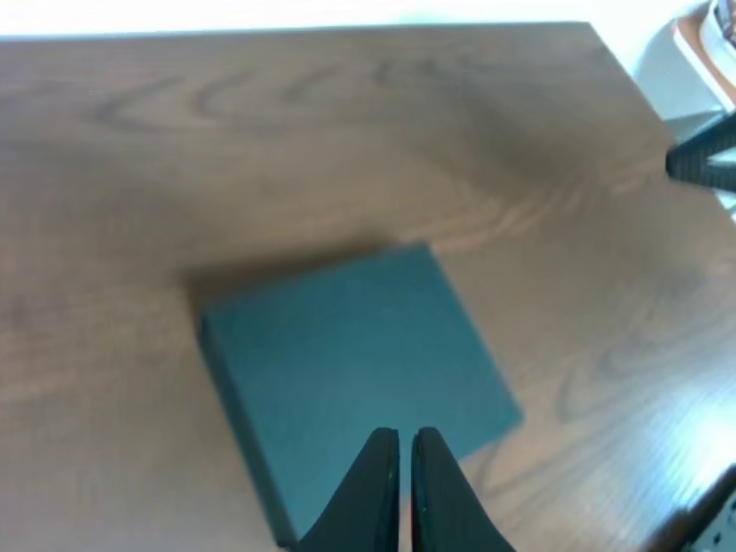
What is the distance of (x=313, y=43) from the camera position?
637 millimetres

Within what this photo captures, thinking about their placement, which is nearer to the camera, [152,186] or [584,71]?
[152,186]

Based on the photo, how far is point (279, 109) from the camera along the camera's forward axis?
22.49 inches

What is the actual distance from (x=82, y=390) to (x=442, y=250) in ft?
1.201

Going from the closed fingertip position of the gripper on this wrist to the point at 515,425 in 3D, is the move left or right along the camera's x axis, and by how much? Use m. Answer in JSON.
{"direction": "right", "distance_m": 0.115}

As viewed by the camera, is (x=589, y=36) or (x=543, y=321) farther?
(x=589, y=36)

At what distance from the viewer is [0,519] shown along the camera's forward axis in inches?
13.37

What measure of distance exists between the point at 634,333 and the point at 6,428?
25.36 inches

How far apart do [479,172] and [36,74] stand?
1.590ft

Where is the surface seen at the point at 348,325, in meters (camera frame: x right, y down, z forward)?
(-0.014, 0.039, 0.390)

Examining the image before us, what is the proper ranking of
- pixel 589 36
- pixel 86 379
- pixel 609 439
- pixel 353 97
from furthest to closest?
1. pixel 589 36
2. pixel 353 97
3. pixel 609 439
4. pixel 86 379

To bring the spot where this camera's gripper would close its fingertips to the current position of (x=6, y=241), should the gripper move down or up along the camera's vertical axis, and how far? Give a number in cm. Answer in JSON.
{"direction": "up", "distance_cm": 6.1}

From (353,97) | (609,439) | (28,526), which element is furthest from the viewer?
(353,97)

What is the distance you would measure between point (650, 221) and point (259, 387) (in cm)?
65.3

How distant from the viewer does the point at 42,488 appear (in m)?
0.353

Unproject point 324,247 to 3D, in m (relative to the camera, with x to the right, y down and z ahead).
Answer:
(-0.043, -0.029, 0.512)

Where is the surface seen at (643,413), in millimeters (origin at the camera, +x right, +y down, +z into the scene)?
(324, 162, 561)

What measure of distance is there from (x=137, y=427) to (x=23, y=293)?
0.137 metres

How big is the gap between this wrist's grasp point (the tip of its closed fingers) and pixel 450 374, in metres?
0.314

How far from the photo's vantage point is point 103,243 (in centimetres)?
44.0

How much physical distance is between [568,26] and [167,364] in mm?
892

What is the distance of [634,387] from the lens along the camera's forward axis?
1.883ft

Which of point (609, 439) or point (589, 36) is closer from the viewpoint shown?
point (609, 439)

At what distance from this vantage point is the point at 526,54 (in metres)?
0.801

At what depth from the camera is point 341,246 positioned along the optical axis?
1.708ft

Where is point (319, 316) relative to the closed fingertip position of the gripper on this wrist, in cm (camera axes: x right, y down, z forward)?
(-4.2, -0.3, 29.0)

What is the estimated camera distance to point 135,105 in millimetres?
510
